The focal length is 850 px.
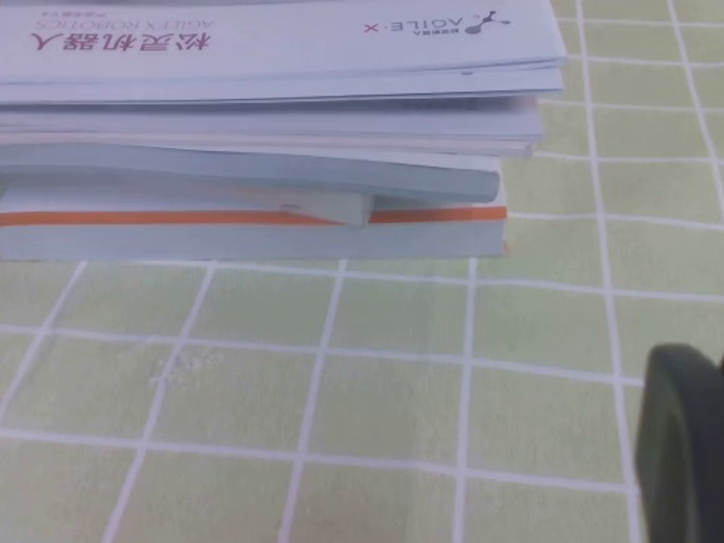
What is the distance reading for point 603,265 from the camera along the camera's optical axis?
308 millimetres

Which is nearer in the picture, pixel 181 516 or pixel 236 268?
pixel 181 516

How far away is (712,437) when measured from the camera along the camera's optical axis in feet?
0.289

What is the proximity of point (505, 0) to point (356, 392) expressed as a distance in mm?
158

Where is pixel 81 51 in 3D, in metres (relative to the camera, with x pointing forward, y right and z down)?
(0.305, -0.099, -0.078)

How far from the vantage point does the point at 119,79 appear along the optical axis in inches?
11.53

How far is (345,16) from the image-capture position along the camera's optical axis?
317 millimetres

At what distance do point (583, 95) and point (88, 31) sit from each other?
21.6 cm

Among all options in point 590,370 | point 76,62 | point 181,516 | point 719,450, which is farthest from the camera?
point 76,62

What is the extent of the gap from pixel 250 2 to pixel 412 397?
16.7 centimetres

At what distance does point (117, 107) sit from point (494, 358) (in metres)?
0.151

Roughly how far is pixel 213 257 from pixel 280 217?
0.030 meters

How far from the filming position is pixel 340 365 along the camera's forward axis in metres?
0.277

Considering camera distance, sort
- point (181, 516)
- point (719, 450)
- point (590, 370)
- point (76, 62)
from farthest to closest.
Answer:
point (76, 62)
point (590, 370)
point (181, 516)
point (719, 450)

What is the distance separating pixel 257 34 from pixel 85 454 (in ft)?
0.514

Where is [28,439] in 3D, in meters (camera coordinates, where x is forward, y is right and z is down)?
(0.261, -0.100, 0.050)

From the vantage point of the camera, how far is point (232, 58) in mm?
300

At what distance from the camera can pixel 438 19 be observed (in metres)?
0.311

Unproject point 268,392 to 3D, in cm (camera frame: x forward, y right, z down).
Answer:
(27.0, -2.9, 3.8)

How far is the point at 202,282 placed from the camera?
30.7 cm

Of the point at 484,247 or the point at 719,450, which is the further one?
the point at 484,247

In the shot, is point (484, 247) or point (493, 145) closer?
point (493, 145)

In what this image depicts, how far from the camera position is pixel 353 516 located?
238 millimetres
